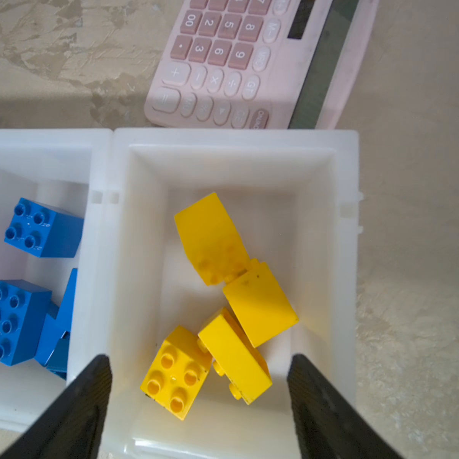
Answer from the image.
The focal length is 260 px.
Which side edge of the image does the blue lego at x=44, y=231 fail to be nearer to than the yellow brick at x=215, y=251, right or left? Right.
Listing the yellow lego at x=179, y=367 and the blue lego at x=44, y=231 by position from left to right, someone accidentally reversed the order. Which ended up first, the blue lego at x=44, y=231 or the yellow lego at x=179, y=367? The yellow lego.
